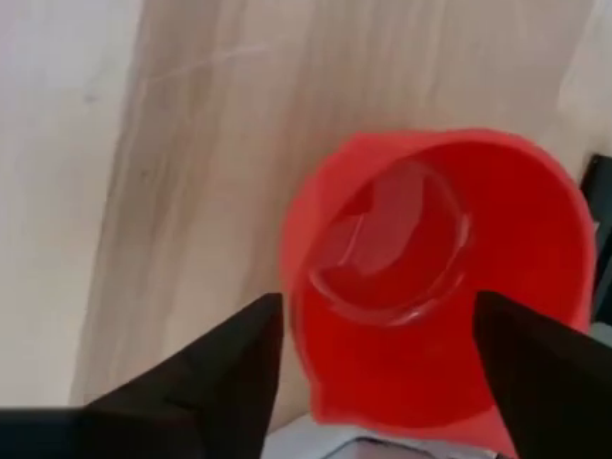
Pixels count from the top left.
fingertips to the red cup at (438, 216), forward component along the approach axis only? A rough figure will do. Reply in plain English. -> 6 cm from the fingertips.
